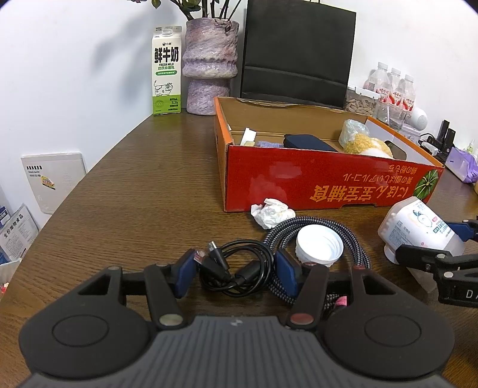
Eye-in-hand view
Query: Would a photo of the tissue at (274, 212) taken from the same distance as one of the milk carton at (166, 38) show it larger?
Result: No
Query: Applying a synthetic depth-of-field filter focused right near the lens, which would lose more detail, the purple vase or the tissue?
Result: The purple vase
Query: From a fixed spot the same distance from both, which of the milk carton at (166, 38) or the tissue would need less zoom to fill the frame?
Result: The milk carton
